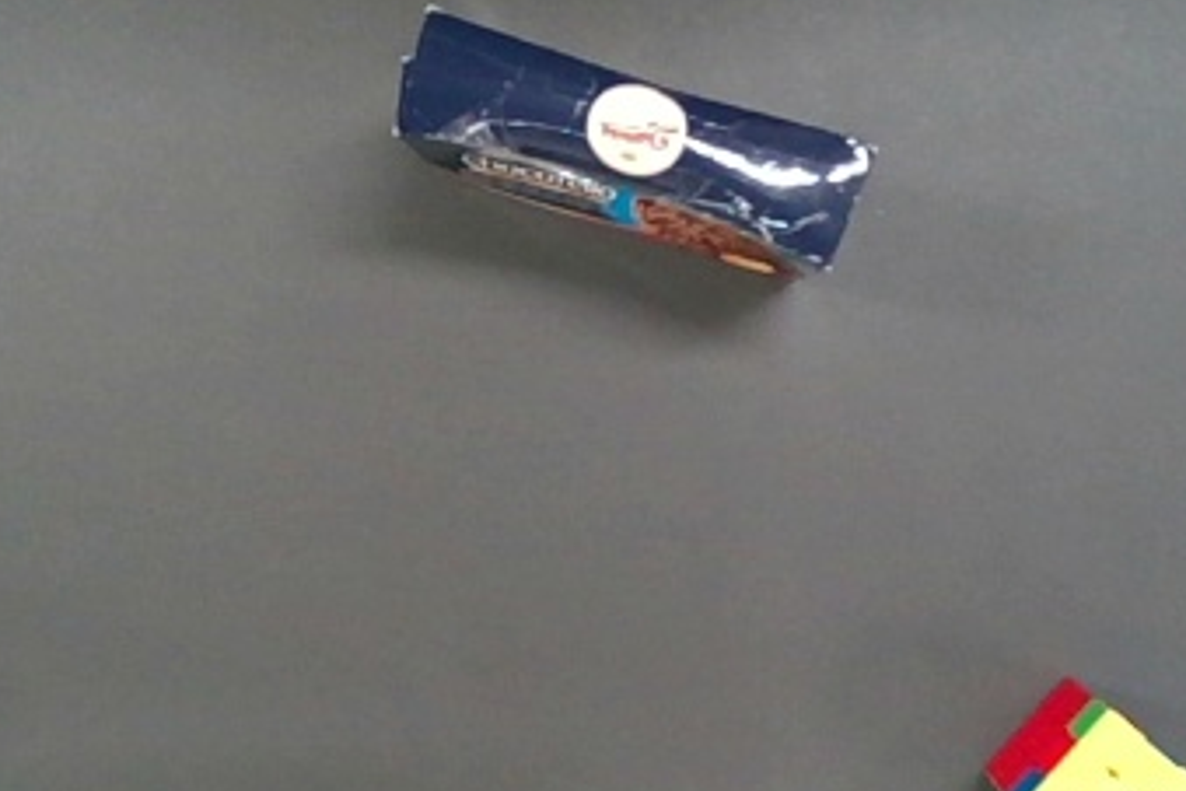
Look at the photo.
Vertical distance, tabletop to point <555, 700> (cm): 0.0
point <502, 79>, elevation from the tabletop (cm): 12.6
